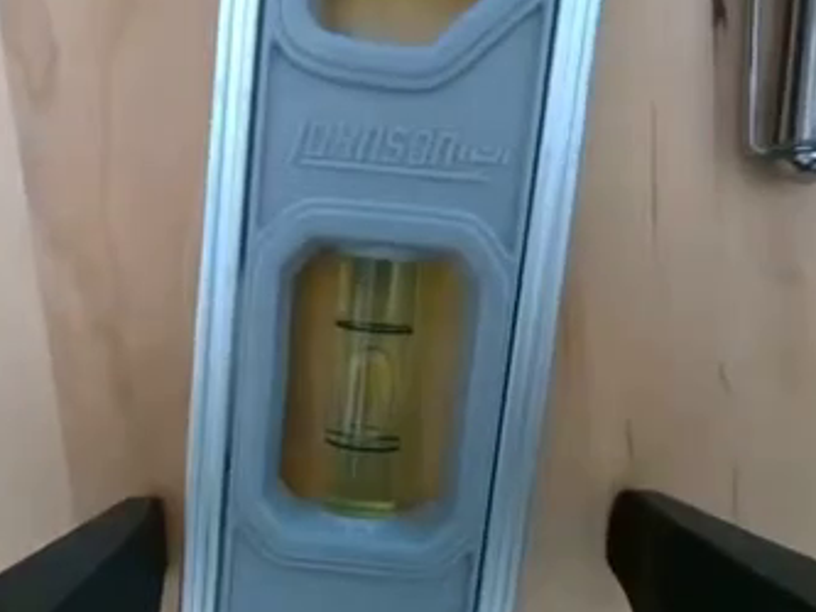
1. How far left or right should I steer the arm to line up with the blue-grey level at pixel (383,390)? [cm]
Probably 0.4 cm to the left.
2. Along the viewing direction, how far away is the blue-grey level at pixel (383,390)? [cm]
It's roughly 8.8 cm from the lens.
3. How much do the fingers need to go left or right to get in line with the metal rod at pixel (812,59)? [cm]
Around 4.1 cm to the right.
